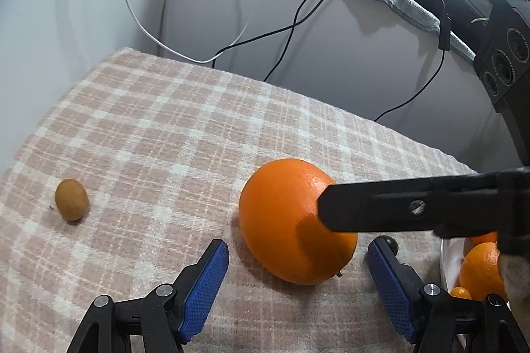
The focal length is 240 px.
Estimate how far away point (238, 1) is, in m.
0.30
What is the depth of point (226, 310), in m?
0.12
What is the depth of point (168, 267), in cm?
11.5
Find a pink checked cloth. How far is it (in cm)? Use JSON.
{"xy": [164, 142], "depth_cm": 16.5}
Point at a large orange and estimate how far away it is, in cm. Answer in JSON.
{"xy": [284, 234], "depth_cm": 11.1}
